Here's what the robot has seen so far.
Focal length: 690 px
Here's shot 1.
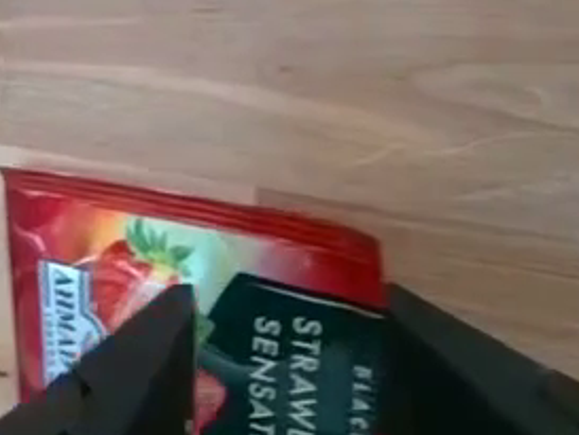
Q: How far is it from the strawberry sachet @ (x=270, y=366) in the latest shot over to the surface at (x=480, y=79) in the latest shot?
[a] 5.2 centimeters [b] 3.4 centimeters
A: a
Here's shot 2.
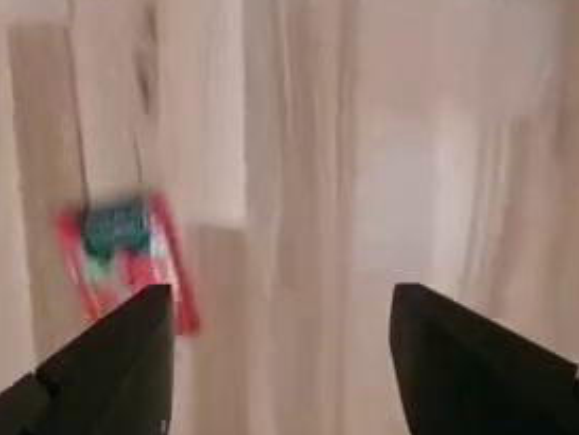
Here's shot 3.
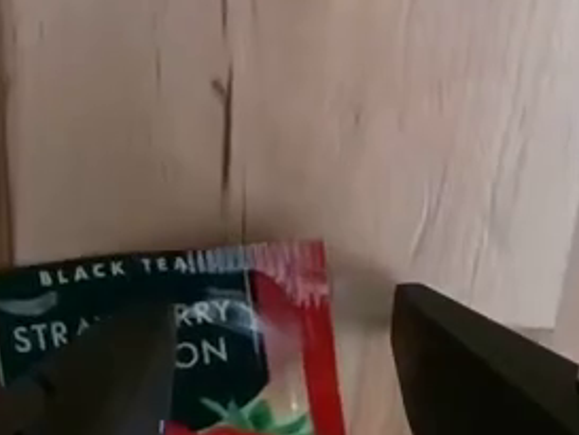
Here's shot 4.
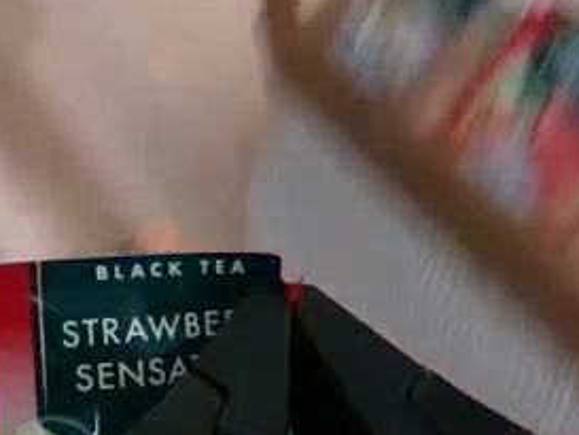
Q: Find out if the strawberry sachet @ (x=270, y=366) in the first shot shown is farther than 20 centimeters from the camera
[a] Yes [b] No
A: b
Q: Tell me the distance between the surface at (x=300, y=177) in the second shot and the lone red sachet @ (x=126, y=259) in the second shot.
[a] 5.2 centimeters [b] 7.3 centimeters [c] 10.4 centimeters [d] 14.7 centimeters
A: c
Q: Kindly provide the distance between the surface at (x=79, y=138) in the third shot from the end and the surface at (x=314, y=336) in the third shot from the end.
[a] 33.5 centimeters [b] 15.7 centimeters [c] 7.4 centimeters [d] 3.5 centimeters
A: b
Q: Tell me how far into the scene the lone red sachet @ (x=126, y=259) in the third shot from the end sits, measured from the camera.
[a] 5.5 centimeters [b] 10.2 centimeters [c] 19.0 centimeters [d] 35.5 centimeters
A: d
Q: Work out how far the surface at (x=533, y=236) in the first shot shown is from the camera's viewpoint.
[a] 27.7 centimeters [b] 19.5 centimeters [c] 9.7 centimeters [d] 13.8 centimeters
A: c
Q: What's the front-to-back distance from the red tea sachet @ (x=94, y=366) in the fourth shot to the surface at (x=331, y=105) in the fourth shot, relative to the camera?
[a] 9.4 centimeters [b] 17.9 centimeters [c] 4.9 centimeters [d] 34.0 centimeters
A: b
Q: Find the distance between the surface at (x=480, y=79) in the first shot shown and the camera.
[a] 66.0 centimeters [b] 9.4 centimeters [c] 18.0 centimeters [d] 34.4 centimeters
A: b
